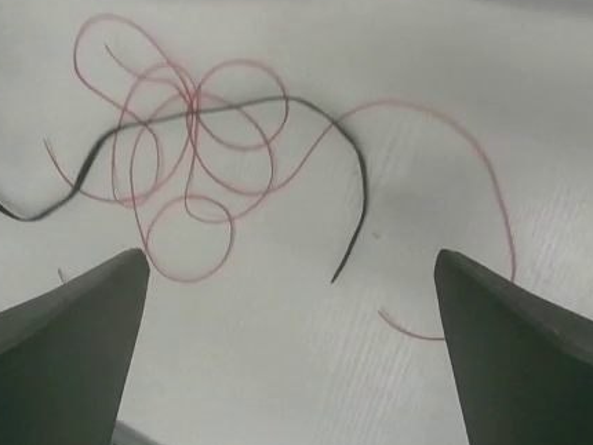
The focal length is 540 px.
What distance separates the spot at <546, 55> from the camera (inches)? Tell me briefly. The spot at <546, 55> sits about 12.9 inches away.
Give me the range from the camera to the spot at <335, 39>. Measure in inches. Tell me briefly. The camera is 14.4 inches from the spot at <335, 39>.
Camera-to-spot at <153, 248> range (inches)? Tell me briefly. Its depth is about 16.5 inches.
Which is nearer in depth, the spot at <561, 166> or the spot at <320, 374>? Tell me briefly. The spot at <561, 166> is in front.
Okay, the spot at <440, 15> versus the spot at <39, 192>: which one's closer to the camera? Tell me briefly. The nearer one is the spot at <440, 15>.
Estimate the real-world distance between the spot at <320, 374> and the spot at <39, 192>. Measure in inches. Tell me briefly. Around 10.9 inches, point to point.
